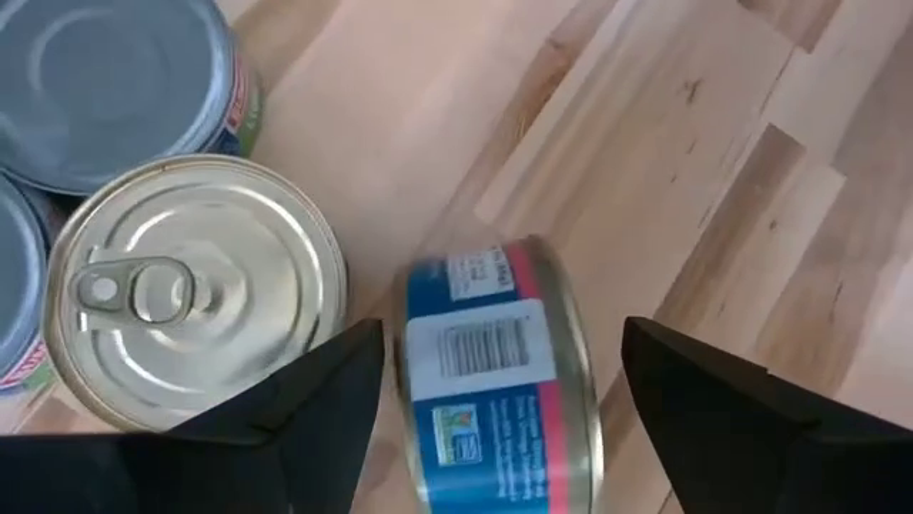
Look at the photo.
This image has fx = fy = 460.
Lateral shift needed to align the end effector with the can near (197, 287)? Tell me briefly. The lateral move that lines the hand up with the can near (197, 287) is 9.0cm left.
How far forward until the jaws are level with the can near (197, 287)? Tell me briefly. To be level with the can near (197, 287), the gripper must still advance 2.9cm.
